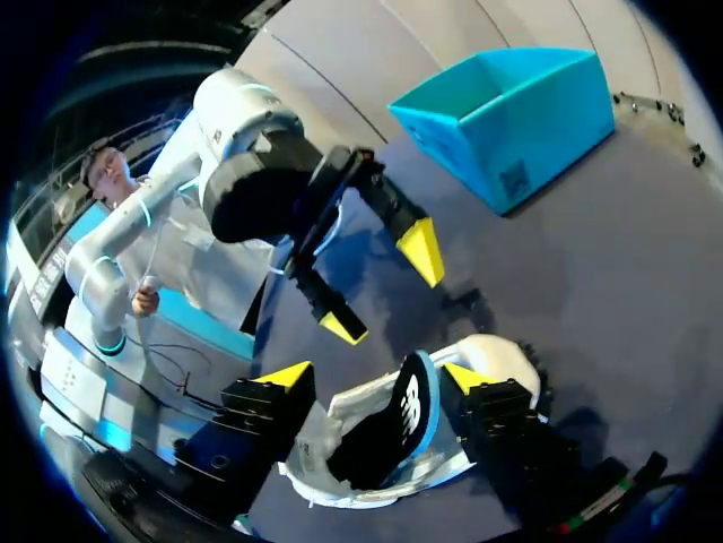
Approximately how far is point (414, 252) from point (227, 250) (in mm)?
809

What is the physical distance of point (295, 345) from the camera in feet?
1.448

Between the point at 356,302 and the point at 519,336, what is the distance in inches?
10.12

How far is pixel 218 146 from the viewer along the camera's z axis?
0.542 ft

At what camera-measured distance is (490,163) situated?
223 mm

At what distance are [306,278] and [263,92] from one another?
215 mm

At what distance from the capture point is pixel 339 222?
0.590 meters

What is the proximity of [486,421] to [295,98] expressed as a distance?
194.6 centimetres

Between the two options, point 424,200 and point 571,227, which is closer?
point 571,227

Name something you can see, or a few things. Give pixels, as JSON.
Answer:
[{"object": "insole", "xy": [398, 427]}]

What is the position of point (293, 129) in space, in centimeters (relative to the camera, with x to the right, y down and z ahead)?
(-8.3, -14.6, 19.1)

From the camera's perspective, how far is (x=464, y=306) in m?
0.256

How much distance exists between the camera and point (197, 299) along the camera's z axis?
0.667 meters

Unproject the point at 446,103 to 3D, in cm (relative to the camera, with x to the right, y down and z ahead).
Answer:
(16.9, -42.8, 45.2)

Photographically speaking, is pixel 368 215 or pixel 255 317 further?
pixel 255 317

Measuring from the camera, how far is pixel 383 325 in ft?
1.061

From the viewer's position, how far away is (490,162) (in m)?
0.222

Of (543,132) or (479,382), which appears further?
(543,132)
